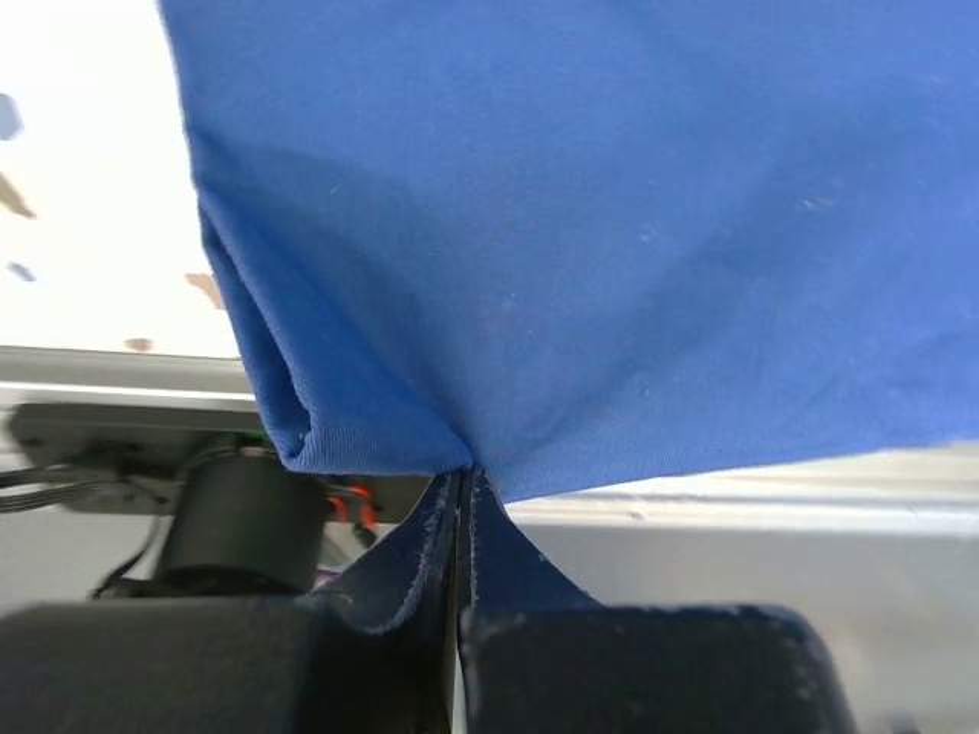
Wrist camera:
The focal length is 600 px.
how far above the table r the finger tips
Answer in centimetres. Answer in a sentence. The tips are 8.4 centimeters up.
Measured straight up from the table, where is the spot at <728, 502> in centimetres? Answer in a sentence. It's 0.0 centimeters up.
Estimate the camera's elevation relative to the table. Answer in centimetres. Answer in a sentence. It's 17.2 centimeters up.
